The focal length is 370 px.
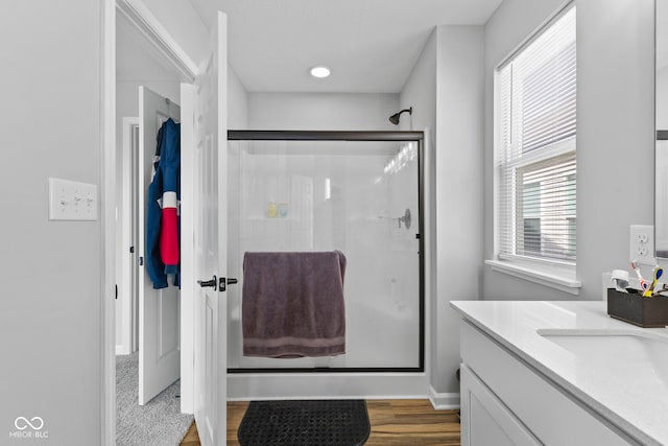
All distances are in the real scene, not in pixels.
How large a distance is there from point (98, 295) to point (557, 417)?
4.27 feet

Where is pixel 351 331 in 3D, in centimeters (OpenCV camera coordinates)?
(11, 71, 244)

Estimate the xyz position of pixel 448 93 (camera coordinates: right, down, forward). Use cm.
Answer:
(72, -81, 233)

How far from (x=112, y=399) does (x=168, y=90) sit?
6.96ft

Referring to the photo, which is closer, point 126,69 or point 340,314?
point 340,314

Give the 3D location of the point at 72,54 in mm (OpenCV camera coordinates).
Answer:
(-769, -494, 1092)

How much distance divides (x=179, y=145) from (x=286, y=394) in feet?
5.71

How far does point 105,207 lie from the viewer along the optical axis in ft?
4.09

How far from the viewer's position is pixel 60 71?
3.40ft

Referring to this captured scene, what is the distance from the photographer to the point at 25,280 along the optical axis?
3.05ft

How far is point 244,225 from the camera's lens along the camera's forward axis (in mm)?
2389

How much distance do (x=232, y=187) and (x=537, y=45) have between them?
1.90 m

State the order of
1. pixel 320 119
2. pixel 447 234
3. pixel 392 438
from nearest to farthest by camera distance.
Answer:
pixel 392 438
pixel 447 234
pixel 320 119

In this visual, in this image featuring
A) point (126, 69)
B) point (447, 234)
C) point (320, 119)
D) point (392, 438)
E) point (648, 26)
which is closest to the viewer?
point (648, 26)

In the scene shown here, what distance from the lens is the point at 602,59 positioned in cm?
137

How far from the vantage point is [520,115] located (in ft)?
6.69

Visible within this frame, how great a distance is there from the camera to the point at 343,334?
237 centimetres

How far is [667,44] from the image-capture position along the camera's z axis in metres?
1.11

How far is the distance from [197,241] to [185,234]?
0.61 ft

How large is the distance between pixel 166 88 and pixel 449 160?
80.2 inches

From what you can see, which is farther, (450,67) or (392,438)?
(450,67)

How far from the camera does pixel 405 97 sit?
3400 mm

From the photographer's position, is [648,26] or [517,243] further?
[517,243]
